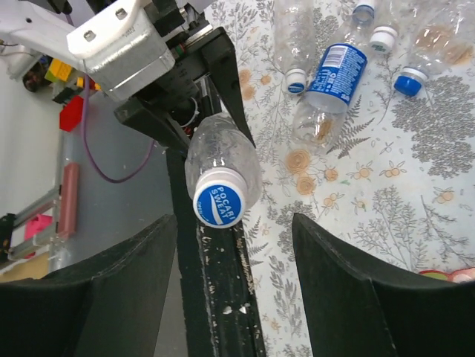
If this photo were mirrored by mistake, on which side of the blue-labelled bottle at <320, 114> would the blue cap at <406, 85> appear, left or right?

Left.

In the picture, if the blue-labelled bottle at <320, 114> slid a little to the right, would the sideways gap between the blue-labelled bottle at <320, 114> and the blue cap at <406, 85> widen?

No.

To move the white cap at <384, 35> toward the middle of the image, do I slide it left or right?

Left.

Would someone who claims the white cap at <384, 35> lies left of the image centre be mistaken?

Yes.

